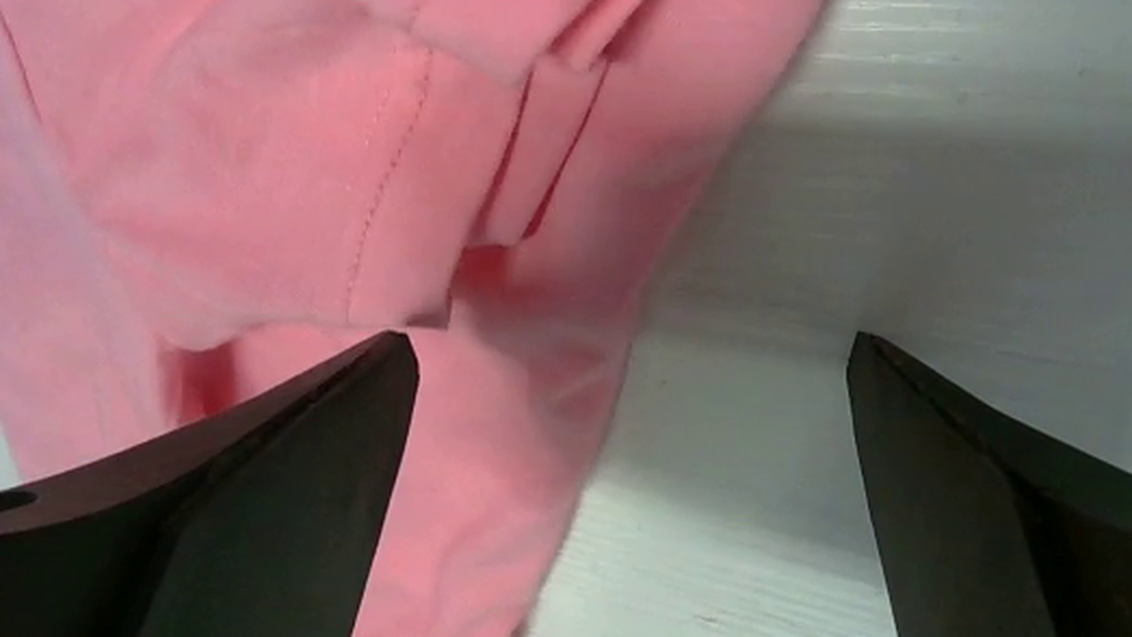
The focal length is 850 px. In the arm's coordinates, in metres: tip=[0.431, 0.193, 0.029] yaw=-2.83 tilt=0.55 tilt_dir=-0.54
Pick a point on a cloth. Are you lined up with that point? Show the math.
Cloth: at (317, 98)
Where the gripper would land: (657, 319)
Error right in the image ≈ -0.060 m
Error up in the image ≈ 0.038 m
Image right, in the arm's axes = (cos(yaw), sin(yaw)) = (cos(-2.83), sin(-2.83)) = (-0.952, -0.307)
Image up, in the arm's axes = (-sin(yaw), cos(yaw)) = (0.307, -0.952)
Move = error right · image right + error up · image up = -0.060 · (-0.952, -0.307) + 0.038 · (0.307, -0.952) = (0.069, -0.018) m
New position = tip + move = (0.431, 0.193) + (0.069, -0.018) = (0.500, 0.175) m
Distance to move = √(0.069² + (-0.018)²) = 0.071 m
Lined up (within 0.02 m)? 0.071 ≥ 0.02, so no
